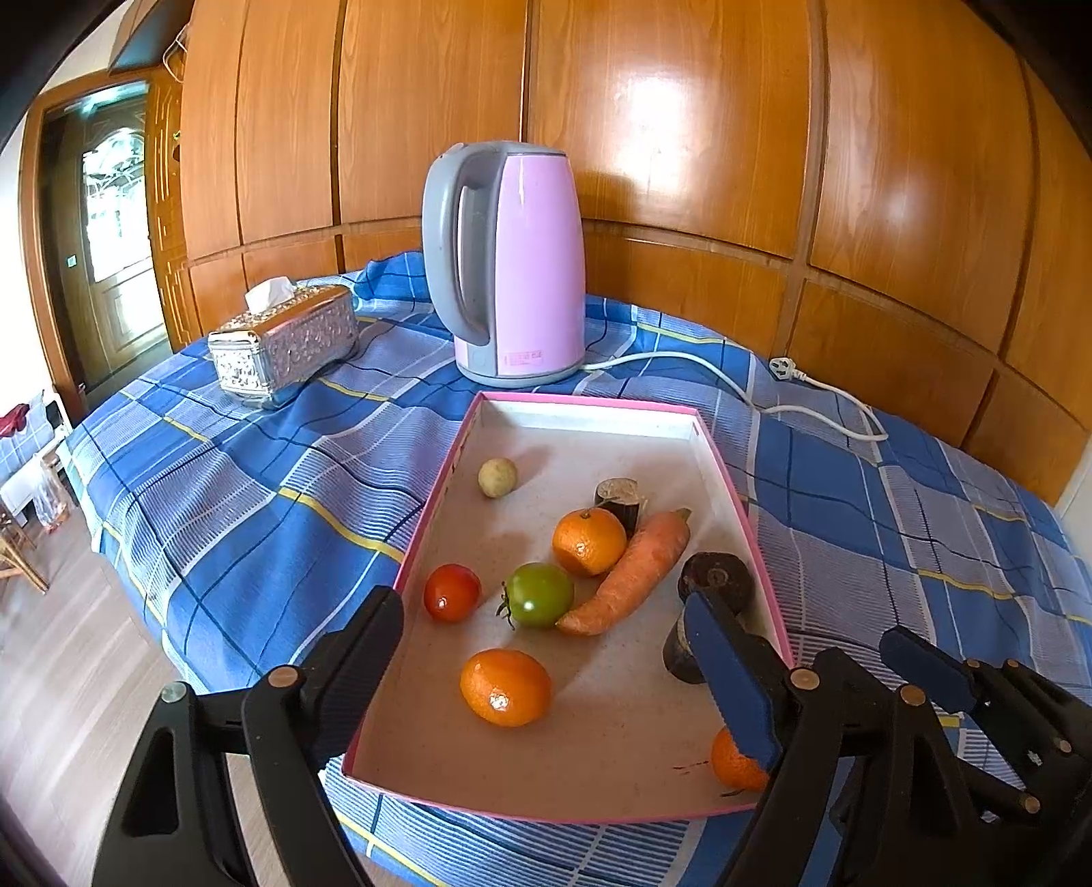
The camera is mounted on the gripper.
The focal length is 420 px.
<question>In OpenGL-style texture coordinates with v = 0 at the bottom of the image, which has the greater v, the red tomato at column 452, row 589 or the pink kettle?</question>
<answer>The pink kettle.</answer>
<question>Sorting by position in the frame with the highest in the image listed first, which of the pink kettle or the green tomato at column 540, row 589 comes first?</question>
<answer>The pink kettle.</answer>
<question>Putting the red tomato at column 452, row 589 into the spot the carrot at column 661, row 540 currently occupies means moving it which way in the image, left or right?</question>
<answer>Right.</answer>
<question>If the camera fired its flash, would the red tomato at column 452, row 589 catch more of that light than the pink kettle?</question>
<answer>Yes.</answer>
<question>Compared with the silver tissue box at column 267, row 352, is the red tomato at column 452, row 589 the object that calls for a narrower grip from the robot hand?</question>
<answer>Yes.</answer>
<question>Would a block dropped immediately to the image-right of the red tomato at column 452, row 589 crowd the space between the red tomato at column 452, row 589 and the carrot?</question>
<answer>Yes.</answer>
